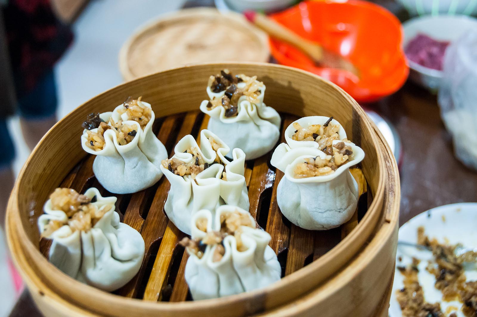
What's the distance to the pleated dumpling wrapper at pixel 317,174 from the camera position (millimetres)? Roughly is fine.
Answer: The camera is 355 mm from the pleated dumpling wrapper at pixel 317,174.
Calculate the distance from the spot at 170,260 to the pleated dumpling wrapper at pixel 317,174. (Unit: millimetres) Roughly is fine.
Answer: My estimate is 120 mm.
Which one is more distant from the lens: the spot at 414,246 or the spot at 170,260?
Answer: The spot at 414,246 lies farther out.
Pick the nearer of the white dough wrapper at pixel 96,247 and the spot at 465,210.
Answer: Looks like the white dough wrapper at pixel 96,247.
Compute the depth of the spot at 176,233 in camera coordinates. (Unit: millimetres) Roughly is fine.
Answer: 385 mm or so.
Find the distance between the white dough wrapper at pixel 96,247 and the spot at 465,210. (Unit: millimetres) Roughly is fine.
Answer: Approximately 326 mm.
